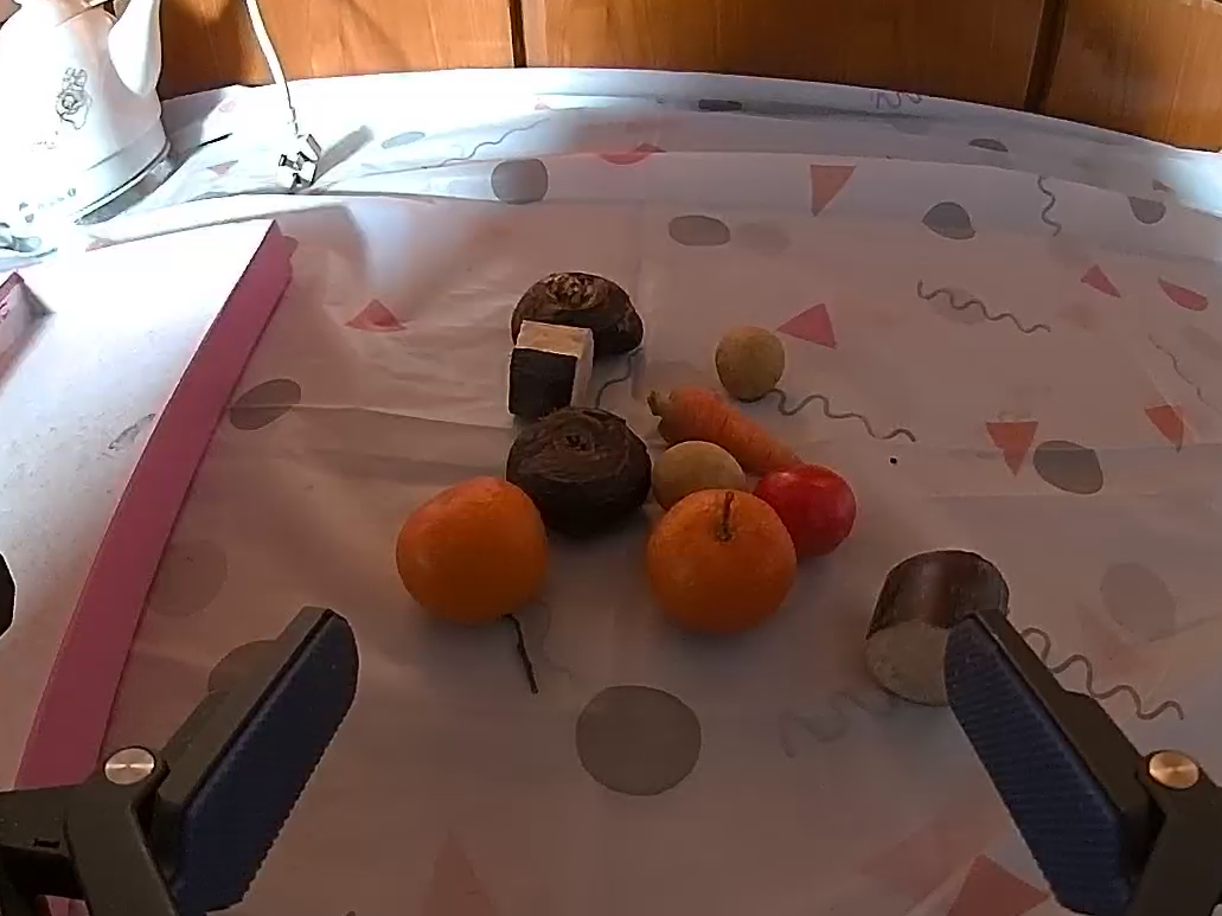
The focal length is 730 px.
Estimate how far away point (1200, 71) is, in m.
0.427
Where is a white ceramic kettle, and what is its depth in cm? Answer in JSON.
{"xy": [68, 123], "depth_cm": 35.1}
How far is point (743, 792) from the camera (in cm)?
15.7
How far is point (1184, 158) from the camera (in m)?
0.433
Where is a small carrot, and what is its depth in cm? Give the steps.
Pixel: (686, 411)
Opposite edges: (649, 402), (799, 457)
Apparent size = √((799 − 649)² + (457 − 402)²) = 160 px
Actual size ≈ 5.3 cm
Distance = focal length × actual size ÷ apparent size = 730 × 5.3 ÷ 160 = 24.2 cm
